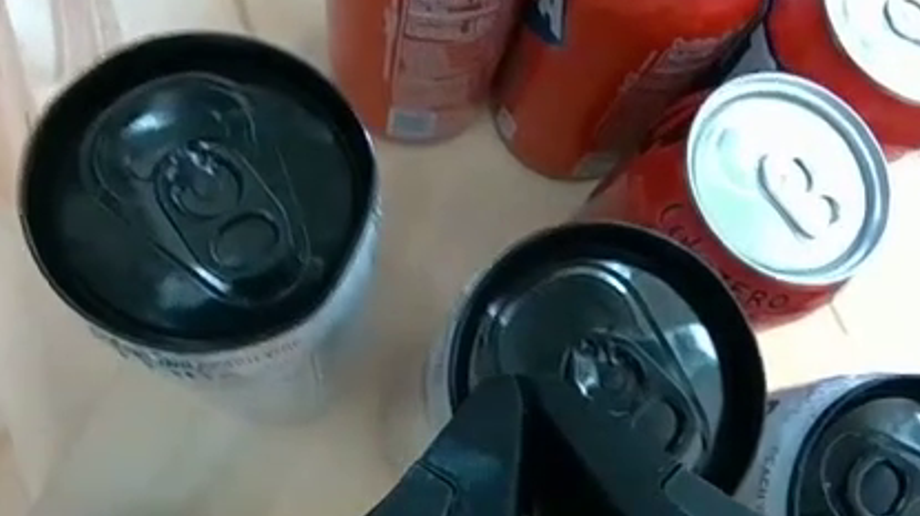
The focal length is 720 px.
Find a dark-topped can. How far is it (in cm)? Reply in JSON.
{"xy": [200, 202], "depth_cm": 11.4}
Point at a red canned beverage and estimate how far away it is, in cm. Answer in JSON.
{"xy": [757, 176], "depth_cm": 17.1}
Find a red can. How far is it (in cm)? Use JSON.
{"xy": [881, 27], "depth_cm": 18.9}
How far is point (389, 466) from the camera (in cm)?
26.0
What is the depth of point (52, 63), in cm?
32.0
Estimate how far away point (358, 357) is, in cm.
26.7
